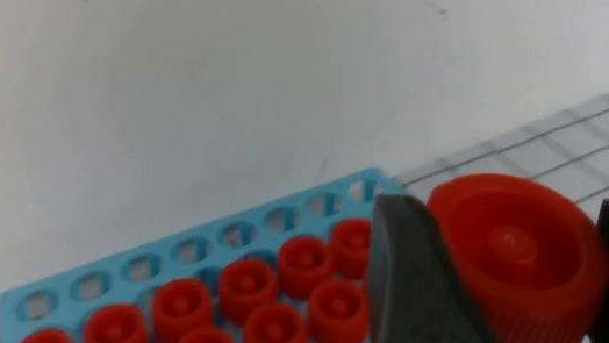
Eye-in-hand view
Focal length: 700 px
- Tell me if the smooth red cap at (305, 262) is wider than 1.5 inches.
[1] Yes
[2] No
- [2]
